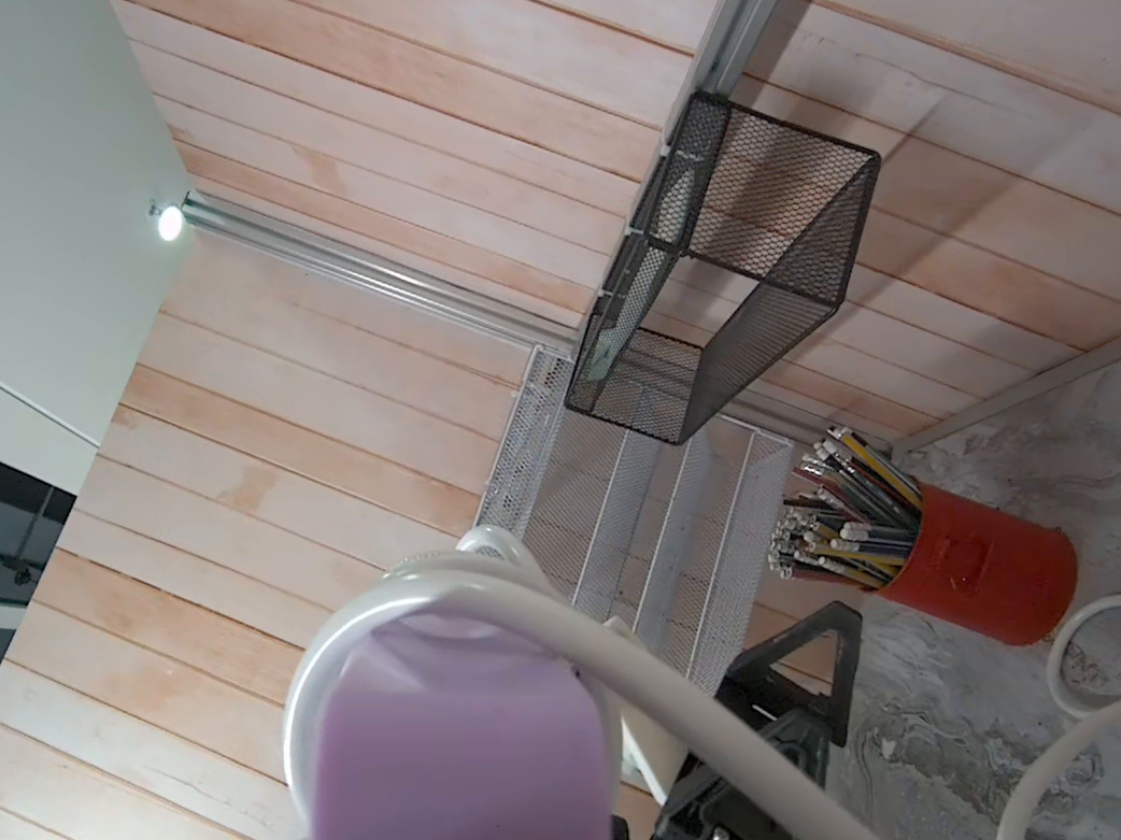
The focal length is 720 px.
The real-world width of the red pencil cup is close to eleven centimetres.
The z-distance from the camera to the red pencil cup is fifty-three centimetres.
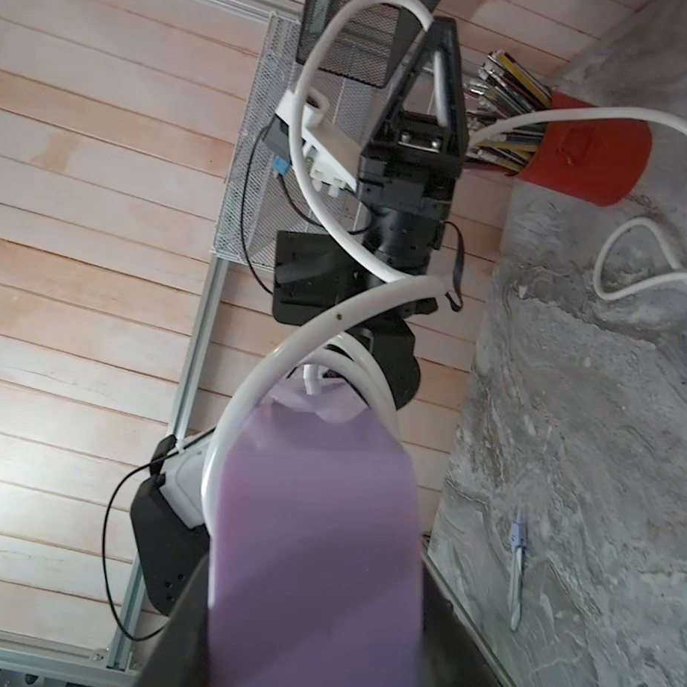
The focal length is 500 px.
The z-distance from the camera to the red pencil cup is fifty-two centimetres.
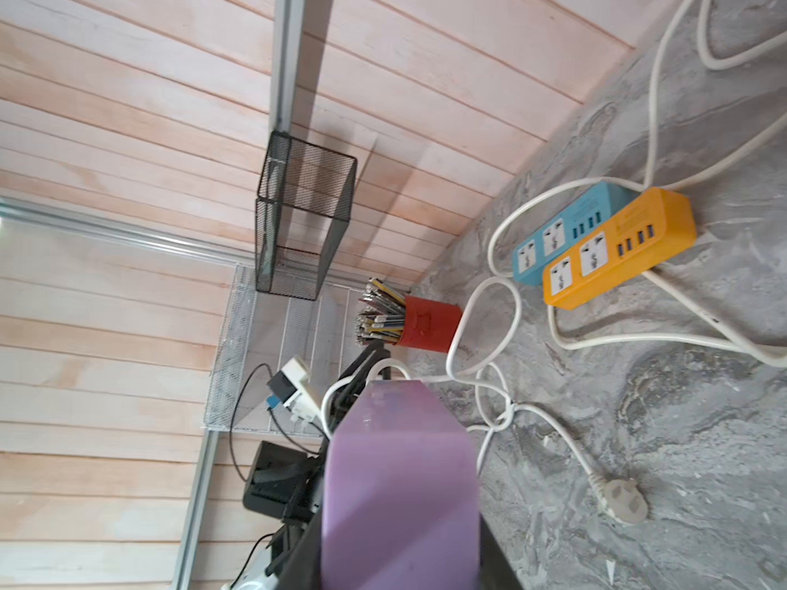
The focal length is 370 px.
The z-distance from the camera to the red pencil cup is sixty-seven centimetres.
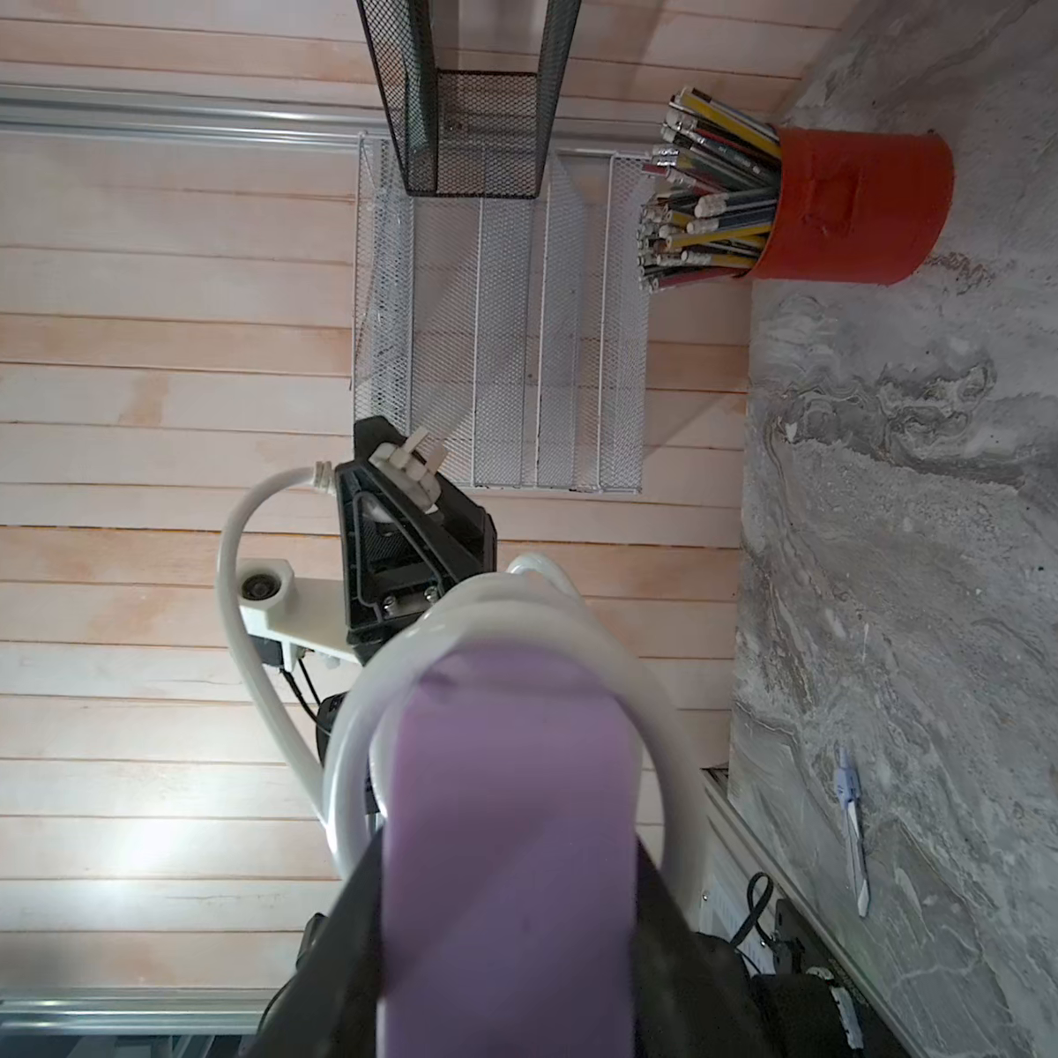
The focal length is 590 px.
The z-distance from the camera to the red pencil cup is thirty-eight centimetres.
